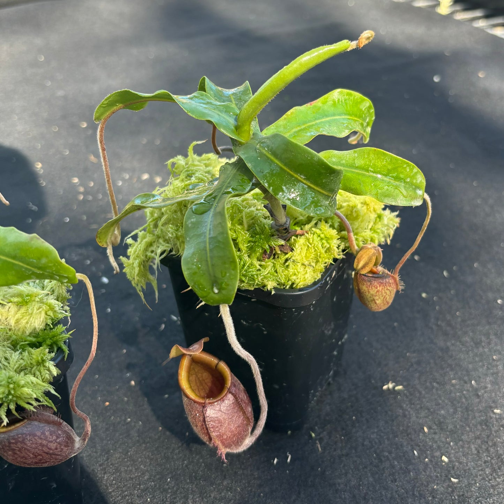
Along the camera's viewing axis, the green leaf seen at column 187, row 103 is 24.1 centimeters out.
As far as I can tell, the plant stem seen at column 88, row 361 is 24.0 centimeters from the camera.
The camera is separated from the moss clump seen at column 254, row 232 by 27.6 centimeters.
From the lens, the brown pitcher bud seen at column 213, row 399 is about 25.8 centimeters away.
A straight line from the green leaf seen at column 187, row 103 to the plant stem seen at column 88, row 361 would be 9.7 centimeters long.
Measured point to point, the brown pitcher bud seen at column 213, row 399 and the spot at pixel column 19, row 304 are 8.1 centimeters apart.
The depth of the wet leaf with water droplet seen at column 214, row 238 is 22.9 centimeters.
The picture puts the black plastic pot seen at column 276, row 337 at a depth of 28.6 centimeters.
